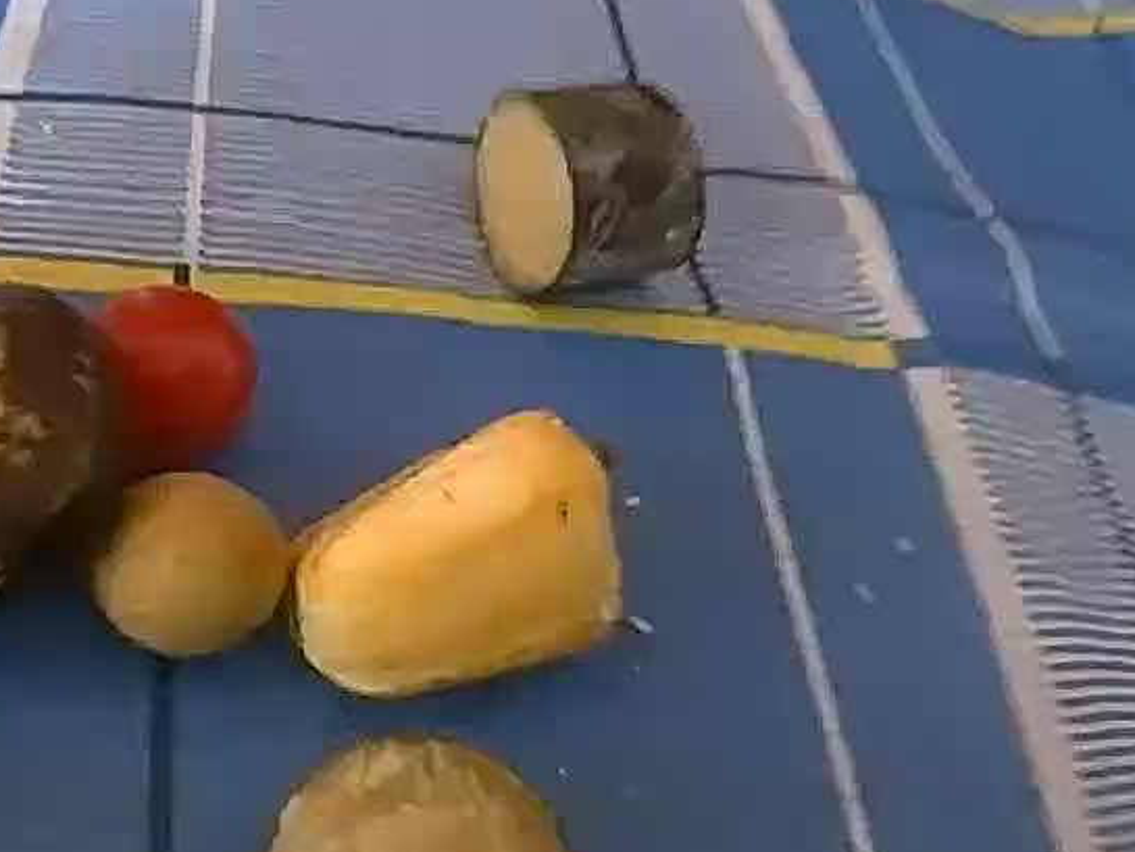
1. Can you estimate how wide the small yellow fruit located at column 190, row 563 actually is?
[a] 11 mm
[b] 23 mm
[c] 50 mm
[b] 23 mm
2. what is distance between the tomato located at column 186, row 371 and the peeled yellow chunk located at column 461, row 553
[a] 120 mm
[b] 192 mm
[c] 75 mm
[d] 47 mm
[d] 47 mm
3. Measure the blue checked cloth located at column 842, row 819 to the small yellow fruit located at column 190, row 563, straight line.
[a] 150 mm
[b] 63 mm
[c] 97 mm
[c] 97 mm
